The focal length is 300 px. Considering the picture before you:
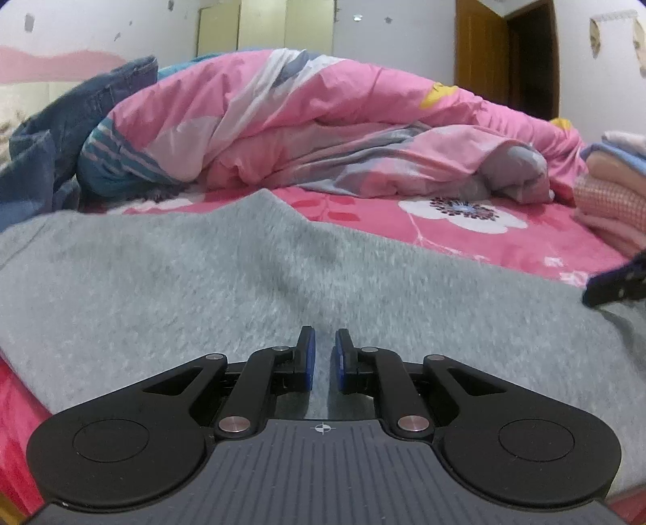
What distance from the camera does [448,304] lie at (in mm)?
178

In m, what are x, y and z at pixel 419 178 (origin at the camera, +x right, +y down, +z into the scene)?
(0.169, -0.155, 0.505)

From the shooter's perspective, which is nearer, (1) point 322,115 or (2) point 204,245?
(2) point 204,245

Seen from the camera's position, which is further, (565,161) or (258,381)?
(565,161)

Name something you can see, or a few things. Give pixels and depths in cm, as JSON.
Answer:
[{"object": "red floral sheet", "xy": [505, 238], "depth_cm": 36.4}, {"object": "grey garment", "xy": [202, 283], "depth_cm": 18.6}, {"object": "crumpled pink quilt", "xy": [343, 121], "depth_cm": 51.1}]

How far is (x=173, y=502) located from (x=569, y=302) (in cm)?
25.2

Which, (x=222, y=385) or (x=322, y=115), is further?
(x=322, y=115)

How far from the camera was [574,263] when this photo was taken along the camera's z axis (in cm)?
29.2

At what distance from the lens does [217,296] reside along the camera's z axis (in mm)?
178

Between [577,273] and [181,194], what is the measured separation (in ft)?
2.020

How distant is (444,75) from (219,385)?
107.68 inches

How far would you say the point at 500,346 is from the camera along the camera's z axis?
0.481ft

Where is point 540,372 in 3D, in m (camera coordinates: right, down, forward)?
(0.117, 0.058, 0.126)

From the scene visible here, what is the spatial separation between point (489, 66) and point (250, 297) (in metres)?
2.696

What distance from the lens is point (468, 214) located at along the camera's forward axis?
46.2cm

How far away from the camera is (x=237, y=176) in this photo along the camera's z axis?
496 millimetres

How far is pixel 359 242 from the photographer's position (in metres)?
0.225

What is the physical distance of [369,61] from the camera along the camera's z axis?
6.762 ft
